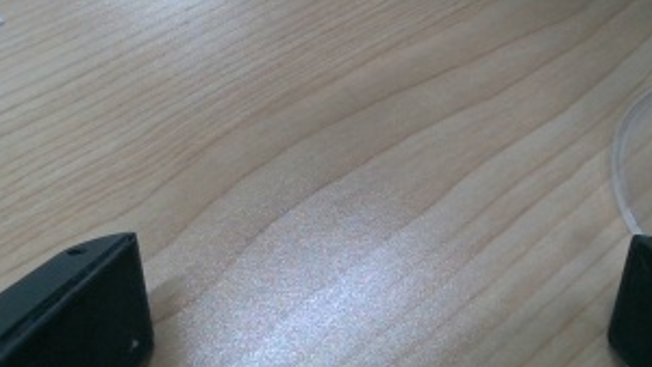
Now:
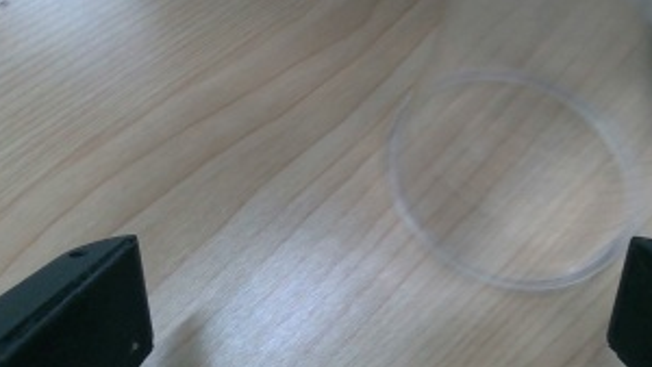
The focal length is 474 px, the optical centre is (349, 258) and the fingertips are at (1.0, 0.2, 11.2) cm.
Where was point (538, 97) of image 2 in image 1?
out of view
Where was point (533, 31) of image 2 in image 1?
out of view
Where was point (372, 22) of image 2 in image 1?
[597, 6]
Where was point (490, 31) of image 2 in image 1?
out of view
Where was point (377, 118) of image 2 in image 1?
[601, 114]
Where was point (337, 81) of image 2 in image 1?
[556, 67]
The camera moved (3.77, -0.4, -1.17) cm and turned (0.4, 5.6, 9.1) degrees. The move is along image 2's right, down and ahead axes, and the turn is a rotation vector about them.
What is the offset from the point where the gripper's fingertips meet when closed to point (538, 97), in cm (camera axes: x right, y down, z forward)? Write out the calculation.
Same point in image 1: out of view, so can't triangulate
Depth by eye ~ 14.1 cm
Right of the camera = (x - centre x) * depth / focal length = (538 - 349) * 14.1 / 474 = 5.6 cm
Down from the camera = (y - centre y) * depth / focal length = (97 - 258) * 14.1 / 474 = -4.8 cm
From the fingertips = (right, down, depth) - fingertips = (5.6, -4.8, 14.1) - (1.0, 0.2, 11.2) = (4.6, -5.0, 2.9) cm
Between the fingers? no
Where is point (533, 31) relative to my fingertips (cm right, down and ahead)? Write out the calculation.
Same point in image 1: out of view, so can't triangulate
Depth by eye ~ 15.2 cm
Right of the camera ~ 6.0 cm
Down from the camera ~ -7.4 cm
From the fingertips = (right, down, depth) - fingertips = (6.0, -7.4, 15.2) - (1.0, 0.2, 11.2) = (5.0, -7.6, 4.0) cm
Between the fingers? no
